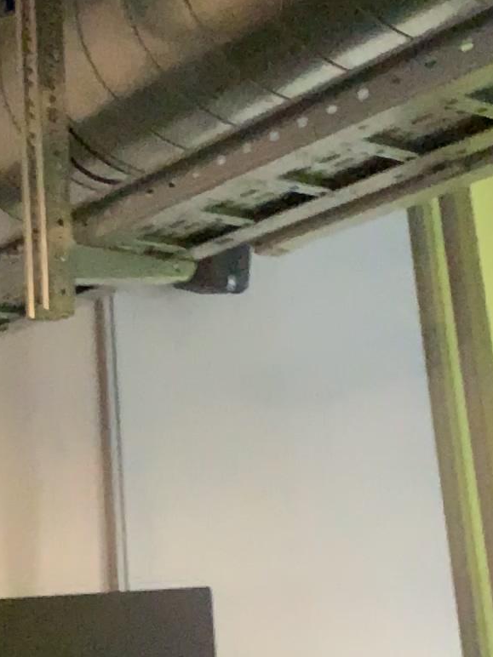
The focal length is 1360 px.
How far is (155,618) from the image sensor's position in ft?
7.87

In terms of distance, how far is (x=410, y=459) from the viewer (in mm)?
3787

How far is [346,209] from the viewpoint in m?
1.81

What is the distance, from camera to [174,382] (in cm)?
330

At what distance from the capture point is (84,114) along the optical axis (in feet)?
6.55

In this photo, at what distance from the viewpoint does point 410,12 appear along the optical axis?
166 centimetres

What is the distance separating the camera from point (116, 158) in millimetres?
2130

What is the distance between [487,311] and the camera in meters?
2.24

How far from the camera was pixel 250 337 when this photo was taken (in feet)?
11.5
